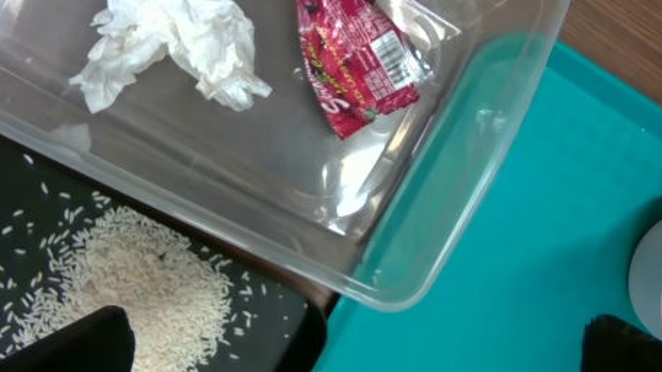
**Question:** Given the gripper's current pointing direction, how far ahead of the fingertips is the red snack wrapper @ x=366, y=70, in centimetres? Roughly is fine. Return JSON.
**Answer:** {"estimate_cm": 21}

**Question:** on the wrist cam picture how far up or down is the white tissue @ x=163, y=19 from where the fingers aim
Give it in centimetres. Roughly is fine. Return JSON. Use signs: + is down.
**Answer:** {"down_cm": -3}

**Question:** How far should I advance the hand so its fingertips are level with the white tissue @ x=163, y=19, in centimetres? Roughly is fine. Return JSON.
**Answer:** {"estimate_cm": 18}

